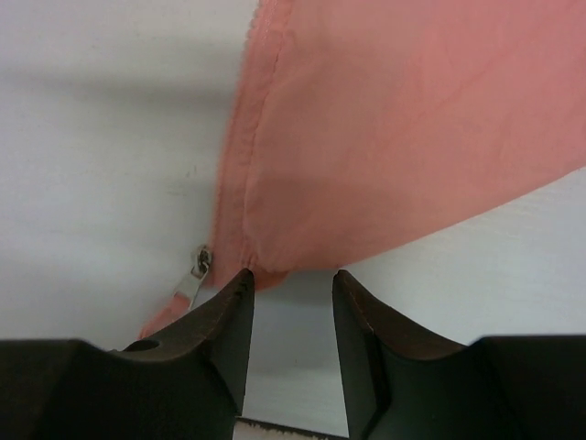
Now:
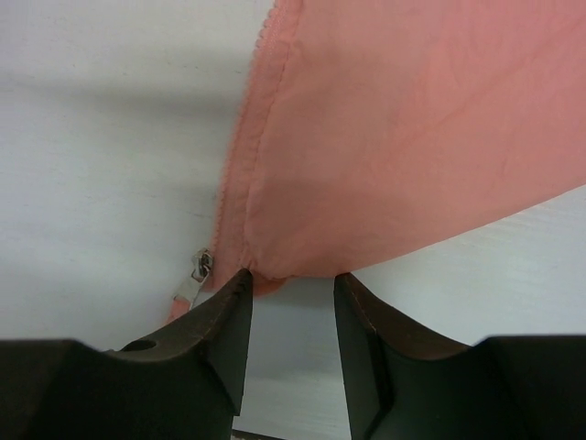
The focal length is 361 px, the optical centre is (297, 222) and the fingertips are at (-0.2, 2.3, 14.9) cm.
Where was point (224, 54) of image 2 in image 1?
[214, 43]
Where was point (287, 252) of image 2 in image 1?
[286, 246]
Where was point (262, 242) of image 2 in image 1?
[261, 236]
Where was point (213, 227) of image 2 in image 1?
[211, 223]
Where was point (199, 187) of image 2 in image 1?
[195, 181]
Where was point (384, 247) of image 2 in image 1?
[382, 237]
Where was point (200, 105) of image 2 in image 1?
[191, 96]
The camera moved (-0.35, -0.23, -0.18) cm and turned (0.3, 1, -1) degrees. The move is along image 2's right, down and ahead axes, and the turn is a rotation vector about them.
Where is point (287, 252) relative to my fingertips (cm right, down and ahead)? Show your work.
In image 1: (286, 246)
Lens distortion: small, but the shift is too small to rely on once the turn is undone
Depth ≈ 14.7 cm
Right of the camera = (x − centre x) × depth / focal length = (287 − 297) × 14.7 / 361 = -0.4 cm
Down from the camera = (y − centre y) × depth / focal length = (252 − 222) × 14.7 / 361 = 1.2 cm
From the fingertips = (right, down, depth) − fingertips = (-0.4, 1.2, 14.7) − (-0.2, 2.3, 14.9) = (-0.2, -1.1, -0.2) cm
Between the fingers? maybe
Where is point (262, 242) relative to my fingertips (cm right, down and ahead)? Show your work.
In image 1: (261, 236)
Lens distortion: small, but the shift is too small to rely on once the turn is undone
Depth ≈ 14.7 cm
Right of the camera = (x − centre x) × depth / focal length = (262 − 297) × 14.7 / 361 = -1.4 cm
Down from the camera = (y − centre y) × depth / focal length = (242 − 222) × 14.7 / 361 = 0.8 cm
From the fingertips = (right, down, depth) − fingertips = (-1.4, 0.8, 14.7) − (-0.2, 2.3, 14.9) = (-1.2, -1.5, -0.2) cm
Between the fingers? maybe
